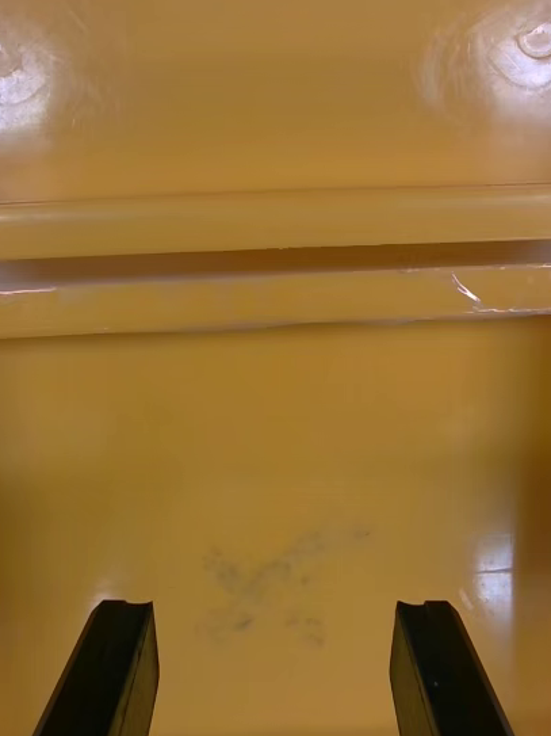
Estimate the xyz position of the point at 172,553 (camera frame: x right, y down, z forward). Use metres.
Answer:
(-0.049, 0.088, 0.255)

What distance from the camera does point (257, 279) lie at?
0.16 metres

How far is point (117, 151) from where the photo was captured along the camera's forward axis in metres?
0.21

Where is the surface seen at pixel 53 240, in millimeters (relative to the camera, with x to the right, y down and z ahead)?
(-65, -37, 154)

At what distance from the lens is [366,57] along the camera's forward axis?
7.88 inches

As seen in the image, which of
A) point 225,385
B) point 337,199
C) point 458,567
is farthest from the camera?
point 458,567

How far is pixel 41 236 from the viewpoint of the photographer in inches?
6.06

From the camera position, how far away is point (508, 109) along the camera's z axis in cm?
20.7

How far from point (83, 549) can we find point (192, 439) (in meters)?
0.08

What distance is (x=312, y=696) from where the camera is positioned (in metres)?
0.28

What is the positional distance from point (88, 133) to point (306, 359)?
0.12 m

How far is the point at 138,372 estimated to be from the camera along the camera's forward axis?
0.757 ft

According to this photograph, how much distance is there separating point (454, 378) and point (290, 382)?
0.07 m

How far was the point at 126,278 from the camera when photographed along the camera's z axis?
0.522ft

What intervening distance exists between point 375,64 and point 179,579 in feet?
0.79

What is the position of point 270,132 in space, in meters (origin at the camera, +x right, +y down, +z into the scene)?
(-0.002, -0.092, 0.206)

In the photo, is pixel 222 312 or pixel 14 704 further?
pixel 14 704

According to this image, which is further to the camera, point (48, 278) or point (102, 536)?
point (102, 536)

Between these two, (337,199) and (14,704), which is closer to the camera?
(337,199)

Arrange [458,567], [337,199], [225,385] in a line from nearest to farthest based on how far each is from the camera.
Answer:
[337,199], [225,385], [458,567]

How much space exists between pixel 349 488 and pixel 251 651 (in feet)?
0.33

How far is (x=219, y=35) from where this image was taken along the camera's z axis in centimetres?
19.7

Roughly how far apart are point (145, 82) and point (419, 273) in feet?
0.42
